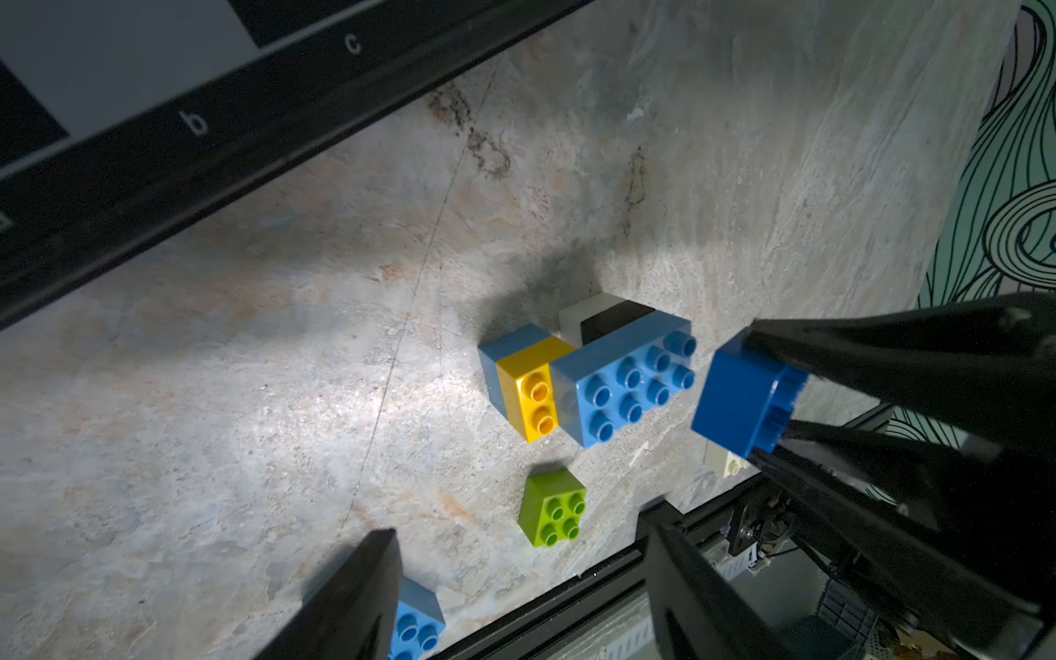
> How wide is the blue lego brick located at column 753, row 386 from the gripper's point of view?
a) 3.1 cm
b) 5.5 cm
a
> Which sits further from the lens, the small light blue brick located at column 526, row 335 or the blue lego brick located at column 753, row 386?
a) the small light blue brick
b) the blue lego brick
a
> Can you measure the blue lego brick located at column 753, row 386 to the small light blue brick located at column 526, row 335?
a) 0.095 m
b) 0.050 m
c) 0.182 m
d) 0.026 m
a
